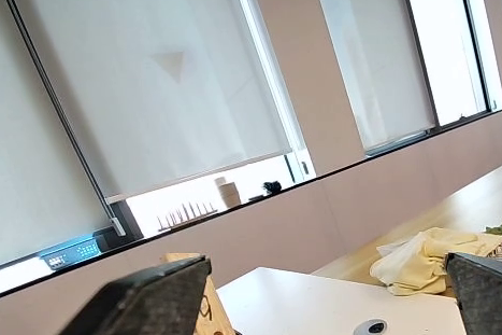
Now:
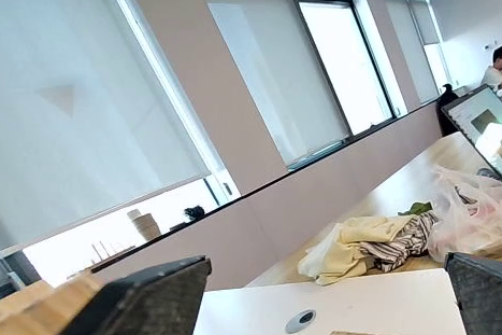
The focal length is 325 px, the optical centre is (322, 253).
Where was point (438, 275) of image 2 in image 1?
out of view
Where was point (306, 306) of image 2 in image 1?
[377, 315]
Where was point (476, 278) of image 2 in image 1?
on the gripper
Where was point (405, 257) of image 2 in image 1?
hidden
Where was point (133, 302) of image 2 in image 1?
on the gripper
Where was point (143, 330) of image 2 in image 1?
on the gripper
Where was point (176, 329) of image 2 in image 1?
on the gripper
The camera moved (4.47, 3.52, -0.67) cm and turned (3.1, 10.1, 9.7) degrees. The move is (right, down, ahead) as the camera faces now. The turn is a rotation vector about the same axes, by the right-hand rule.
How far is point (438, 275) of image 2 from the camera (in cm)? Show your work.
Same point in image 1: out of view, so can't triangulate
Depth ≈ 48.9 cm
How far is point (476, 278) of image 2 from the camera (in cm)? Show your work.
Same point in image 1: it moves with the camera, so can't triangulate
Depth ≈ 8.4 cm
